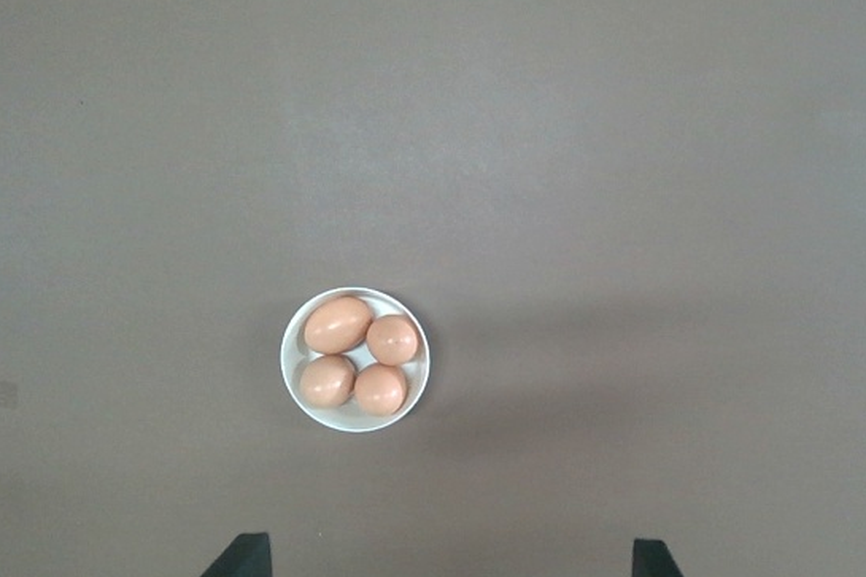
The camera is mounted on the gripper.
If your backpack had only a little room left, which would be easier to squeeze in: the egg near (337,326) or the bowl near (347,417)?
The egg
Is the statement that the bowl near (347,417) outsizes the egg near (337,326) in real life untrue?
No
